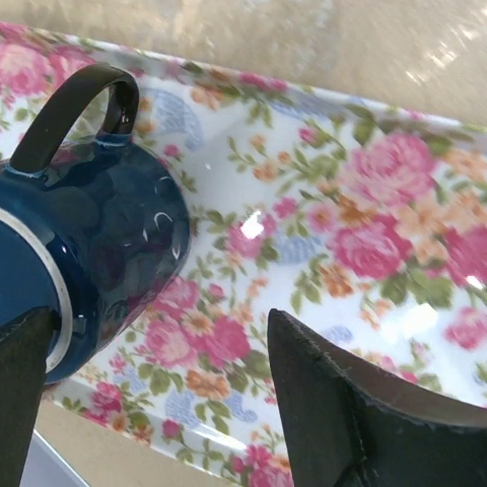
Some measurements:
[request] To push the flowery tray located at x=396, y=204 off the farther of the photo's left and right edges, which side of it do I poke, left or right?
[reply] Right.
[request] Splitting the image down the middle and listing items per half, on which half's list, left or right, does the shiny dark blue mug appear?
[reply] Left.
